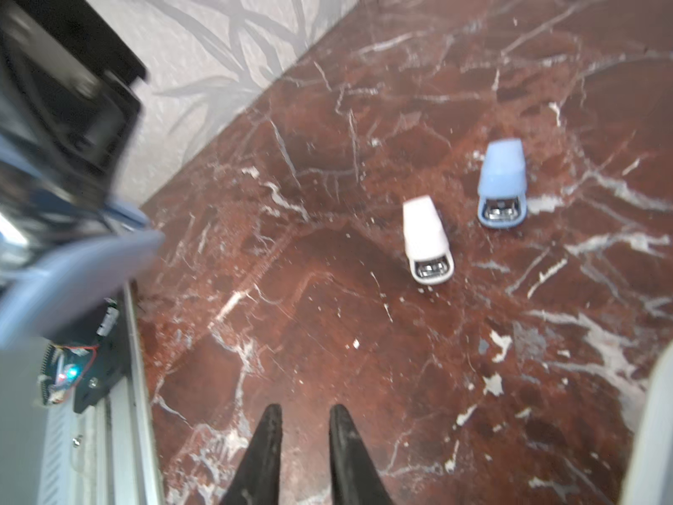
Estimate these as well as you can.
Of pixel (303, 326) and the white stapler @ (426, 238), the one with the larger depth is pixel (303, 326).
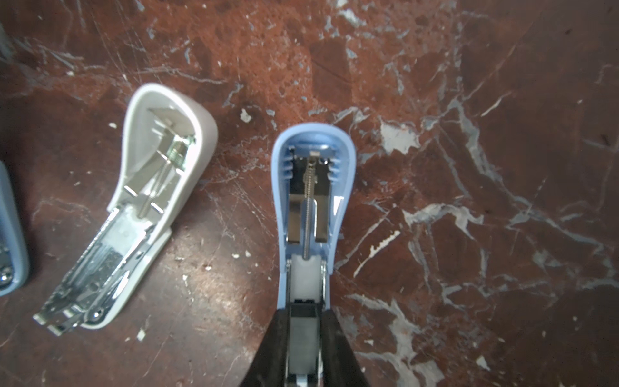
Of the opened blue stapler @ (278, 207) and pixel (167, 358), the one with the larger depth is pixel (167, 358).
